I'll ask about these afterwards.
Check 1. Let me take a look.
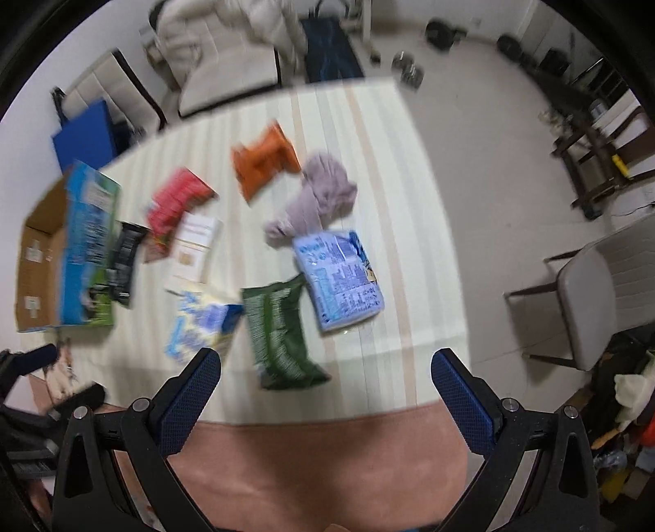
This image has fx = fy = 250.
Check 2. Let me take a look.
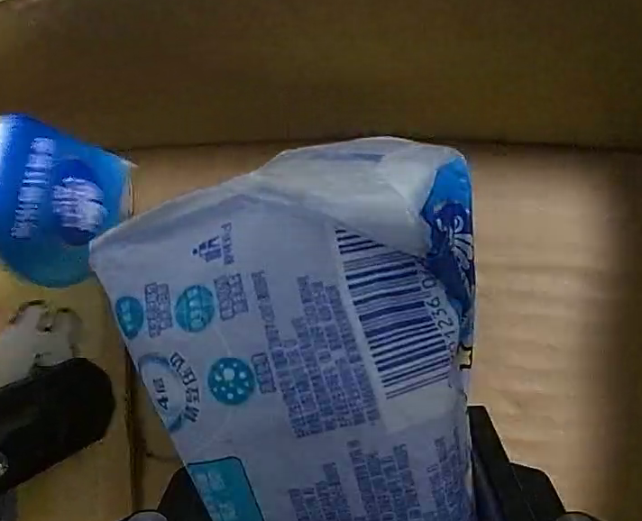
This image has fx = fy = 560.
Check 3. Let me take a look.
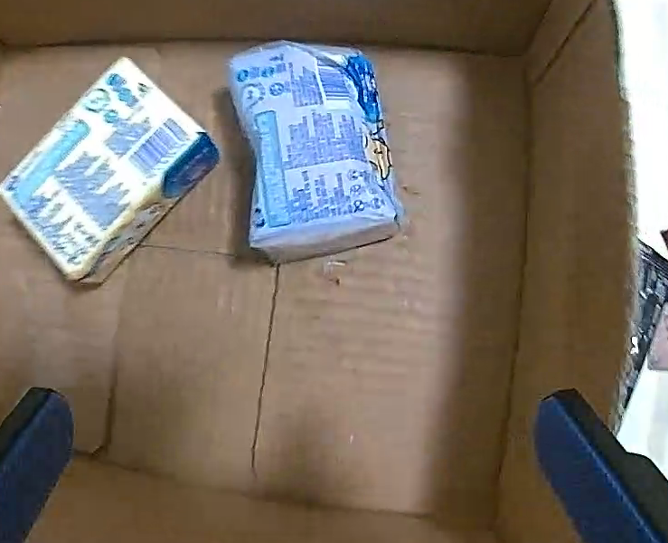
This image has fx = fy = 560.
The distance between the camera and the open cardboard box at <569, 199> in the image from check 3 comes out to 20.6 centimeters.
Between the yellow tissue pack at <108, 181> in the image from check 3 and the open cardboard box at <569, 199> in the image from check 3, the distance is 19.6 centimeters.
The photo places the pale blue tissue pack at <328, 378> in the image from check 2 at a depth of 7.5 centimeters.
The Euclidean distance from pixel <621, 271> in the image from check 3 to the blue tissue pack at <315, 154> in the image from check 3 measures 13.2 centimeters.
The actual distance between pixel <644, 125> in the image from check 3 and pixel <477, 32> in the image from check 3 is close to 11.2 centimeters.
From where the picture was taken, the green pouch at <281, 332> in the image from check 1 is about 23.5 centimeters away.
